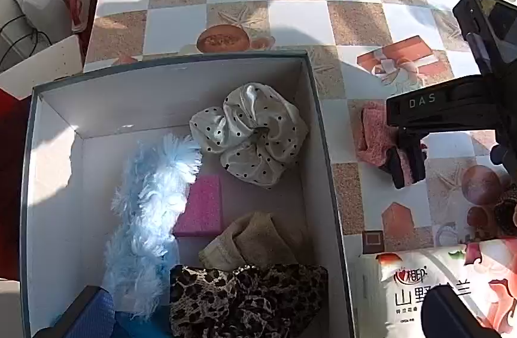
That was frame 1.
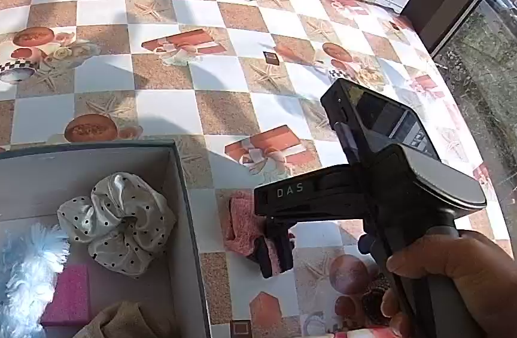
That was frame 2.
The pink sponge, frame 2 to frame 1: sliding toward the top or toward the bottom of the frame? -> Toward the top
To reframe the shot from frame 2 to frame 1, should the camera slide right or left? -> Left
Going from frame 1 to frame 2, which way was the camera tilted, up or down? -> Up
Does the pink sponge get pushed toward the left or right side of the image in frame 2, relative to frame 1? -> Left
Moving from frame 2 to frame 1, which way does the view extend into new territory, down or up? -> Down
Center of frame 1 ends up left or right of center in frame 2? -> Left
